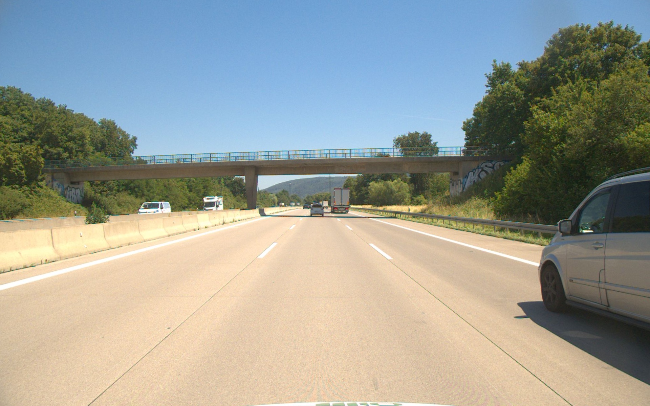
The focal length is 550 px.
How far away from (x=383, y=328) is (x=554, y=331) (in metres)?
2.10

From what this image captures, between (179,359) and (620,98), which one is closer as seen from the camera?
(179,359)

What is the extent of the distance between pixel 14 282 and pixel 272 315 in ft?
19.6

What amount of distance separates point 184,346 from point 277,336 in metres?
1.04

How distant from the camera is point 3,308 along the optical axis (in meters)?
8.12

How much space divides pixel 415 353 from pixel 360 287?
4.59m

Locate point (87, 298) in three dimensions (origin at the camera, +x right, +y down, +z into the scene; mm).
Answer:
(-3888, 1507, 8760)

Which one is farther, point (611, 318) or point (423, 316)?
point (423, 316)

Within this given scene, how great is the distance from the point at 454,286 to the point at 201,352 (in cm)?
600

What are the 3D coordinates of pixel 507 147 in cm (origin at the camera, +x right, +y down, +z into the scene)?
(1939, -547, 5964)

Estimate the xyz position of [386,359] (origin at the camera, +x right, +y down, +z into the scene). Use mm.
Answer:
(559, 1523, 5467)

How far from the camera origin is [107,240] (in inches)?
707

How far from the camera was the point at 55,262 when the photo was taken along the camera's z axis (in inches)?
544

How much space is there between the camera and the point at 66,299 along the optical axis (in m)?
8.67

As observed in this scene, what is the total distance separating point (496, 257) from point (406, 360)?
11.3 metres

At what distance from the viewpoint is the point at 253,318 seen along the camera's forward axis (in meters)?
7.37

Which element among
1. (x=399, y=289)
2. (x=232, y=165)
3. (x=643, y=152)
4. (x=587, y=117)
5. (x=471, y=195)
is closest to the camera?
(x=399, y=289)

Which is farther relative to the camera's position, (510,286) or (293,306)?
(510,286)

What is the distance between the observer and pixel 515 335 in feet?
21.4

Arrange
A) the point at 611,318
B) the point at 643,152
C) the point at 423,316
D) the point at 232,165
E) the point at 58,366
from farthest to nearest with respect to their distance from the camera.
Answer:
1. the point at 232,165
2. the point at 643,152
3. the point at 423,316
4. the point at 611,318
5. the point at 58,366

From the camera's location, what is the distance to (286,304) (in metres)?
8.34

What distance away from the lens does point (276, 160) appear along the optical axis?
64619mm

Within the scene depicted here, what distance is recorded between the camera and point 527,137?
32.2 meters
